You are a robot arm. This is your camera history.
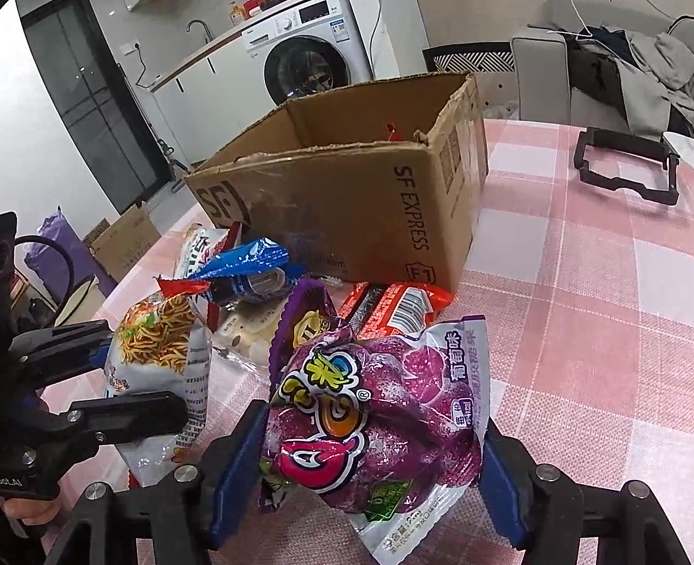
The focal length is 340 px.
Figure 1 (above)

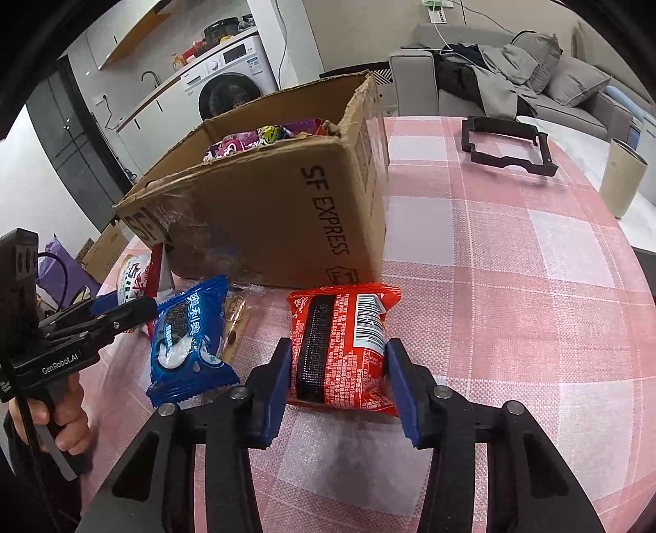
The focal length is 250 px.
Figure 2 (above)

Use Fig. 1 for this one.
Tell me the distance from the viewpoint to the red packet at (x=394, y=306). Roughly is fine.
0.18 m
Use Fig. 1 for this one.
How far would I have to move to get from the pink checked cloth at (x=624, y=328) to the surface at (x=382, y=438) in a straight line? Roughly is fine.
0.17 m
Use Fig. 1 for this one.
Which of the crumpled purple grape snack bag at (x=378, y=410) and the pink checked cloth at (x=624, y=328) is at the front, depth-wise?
the crumpled purple grape snack bag
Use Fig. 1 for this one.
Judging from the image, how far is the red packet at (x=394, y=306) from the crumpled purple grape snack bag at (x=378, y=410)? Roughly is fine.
0.09 m
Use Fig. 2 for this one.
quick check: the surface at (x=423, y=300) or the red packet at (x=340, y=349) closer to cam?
the red packet at (x=340, y=349)
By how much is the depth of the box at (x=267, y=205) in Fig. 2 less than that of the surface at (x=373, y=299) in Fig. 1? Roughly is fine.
0.08 m
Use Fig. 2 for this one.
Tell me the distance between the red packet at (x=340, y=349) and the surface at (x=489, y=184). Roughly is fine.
0.22 m
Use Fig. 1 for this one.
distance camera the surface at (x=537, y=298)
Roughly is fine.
0.19 m
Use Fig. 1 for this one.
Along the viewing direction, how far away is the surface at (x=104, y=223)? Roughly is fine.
1.49 m
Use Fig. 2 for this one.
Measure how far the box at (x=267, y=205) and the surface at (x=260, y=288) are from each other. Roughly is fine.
0.09 m
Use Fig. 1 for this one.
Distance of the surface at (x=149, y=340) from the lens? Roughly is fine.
0.11 m
